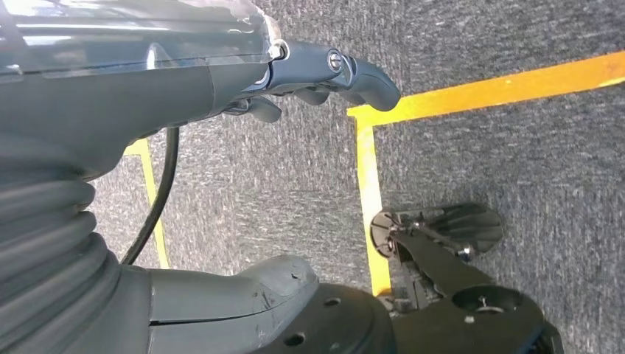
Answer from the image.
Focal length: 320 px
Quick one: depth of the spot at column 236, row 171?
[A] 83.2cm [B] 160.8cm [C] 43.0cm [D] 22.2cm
C
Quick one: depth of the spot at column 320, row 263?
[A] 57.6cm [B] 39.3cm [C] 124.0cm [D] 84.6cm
B
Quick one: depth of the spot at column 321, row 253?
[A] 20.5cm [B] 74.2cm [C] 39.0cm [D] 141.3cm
C
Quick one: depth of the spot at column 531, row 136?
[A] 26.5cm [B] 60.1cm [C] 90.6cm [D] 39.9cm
A
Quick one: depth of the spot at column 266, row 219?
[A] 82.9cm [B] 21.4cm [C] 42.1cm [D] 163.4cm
C
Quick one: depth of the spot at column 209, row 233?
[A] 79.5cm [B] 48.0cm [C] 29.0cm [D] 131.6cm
B
